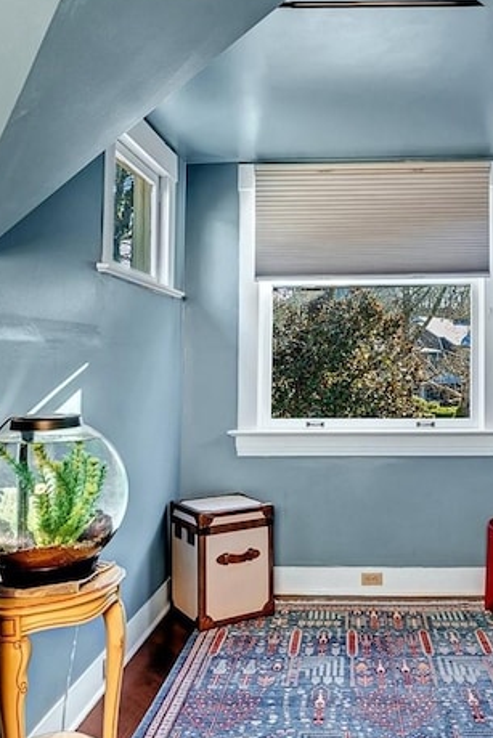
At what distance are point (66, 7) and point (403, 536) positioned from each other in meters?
3.46

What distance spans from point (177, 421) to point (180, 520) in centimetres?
59

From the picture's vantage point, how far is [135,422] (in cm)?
376

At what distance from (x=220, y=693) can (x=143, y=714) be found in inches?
11.5

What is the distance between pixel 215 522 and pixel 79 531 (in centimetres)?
185

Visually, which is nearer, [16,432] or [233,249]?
[16,432]

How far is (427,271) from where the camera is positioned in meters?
4.34

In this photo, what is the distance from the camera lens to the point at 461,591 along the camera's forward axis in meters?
4.34

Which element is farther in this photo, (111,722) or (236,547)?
(236,547)

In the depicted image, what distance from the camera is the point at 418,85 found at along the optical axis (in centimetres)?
313

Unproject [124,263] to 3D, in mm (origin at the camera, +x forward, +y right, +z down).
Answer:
(3684, -513, -458)

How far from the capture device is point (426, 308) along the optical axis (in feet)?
14.6

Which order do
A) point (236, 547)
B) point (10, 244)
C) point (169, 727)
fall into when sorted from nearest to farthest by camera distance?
point (10, 244)
point (169, 727)
point (236, 547)

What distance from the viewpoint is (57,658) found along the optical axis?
9.37ft

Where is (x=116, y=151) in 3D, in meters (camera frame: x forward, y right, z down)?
(3.52, -0.53, -0.91)

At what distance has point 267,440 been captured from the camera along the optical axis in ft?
14.6

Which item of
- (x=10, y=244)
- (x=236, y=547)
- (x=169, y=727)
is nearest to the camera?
(x=10, y=244)

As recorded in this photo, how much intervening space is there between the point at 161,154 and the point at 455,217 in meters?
1.53

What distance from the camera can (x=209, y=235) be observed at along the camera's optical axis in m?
4.52

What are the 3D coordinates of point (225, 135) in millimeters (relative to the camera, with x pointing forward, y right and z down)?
(3939, -93, -1102)

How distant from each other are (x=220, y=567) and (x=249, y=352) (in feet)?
3.73

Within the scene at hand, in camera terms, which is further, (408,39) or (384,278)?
(384,278)

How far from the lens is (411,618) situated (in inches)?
158
